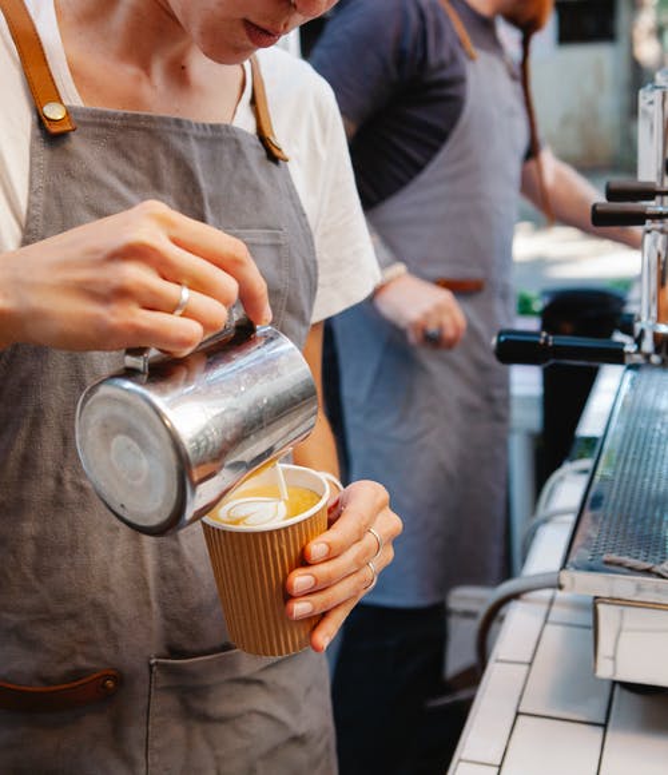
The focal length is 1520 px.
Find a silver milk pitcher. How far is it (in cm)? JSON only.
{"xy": [193, 425], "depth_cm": 84.7}
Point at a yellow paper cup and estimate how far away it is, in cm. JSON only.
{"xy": [265, 567], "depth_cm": 96.4}
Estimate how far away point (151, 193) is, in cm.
106.1
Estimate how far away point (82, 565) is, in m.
1.058
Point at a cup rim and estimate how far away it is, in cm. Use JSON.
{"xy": [283, 521], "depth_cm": 95.3}
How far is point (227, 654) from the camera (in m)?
1.120
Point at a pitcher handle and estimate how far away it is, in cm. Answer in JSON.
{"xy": [219, 337], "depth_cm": 92.3}
